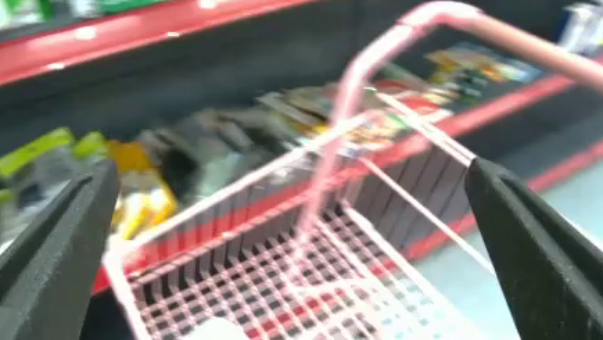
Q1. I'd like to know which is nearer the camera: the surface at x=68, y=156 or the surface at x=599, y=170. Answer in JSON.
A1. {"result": "surface at x=68, y=156"}

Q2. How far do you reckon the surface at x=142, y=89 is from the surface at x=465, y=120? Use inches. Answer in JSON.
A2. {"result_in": 28.7}

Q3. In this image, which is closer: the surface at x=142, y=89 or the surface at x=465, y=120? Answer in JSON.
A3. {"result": "surface at x=142, y=89"}

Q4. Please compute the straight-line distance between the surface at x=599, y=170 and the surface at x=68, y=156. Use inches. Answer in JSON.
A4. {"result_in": 75.3}

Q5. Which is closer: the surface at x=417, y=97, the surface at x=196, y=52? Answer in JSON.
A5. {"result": "surface at x=196, y=52"}

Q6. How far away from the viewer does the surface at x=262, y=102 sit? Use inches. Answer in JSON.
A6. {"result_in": 41.7}

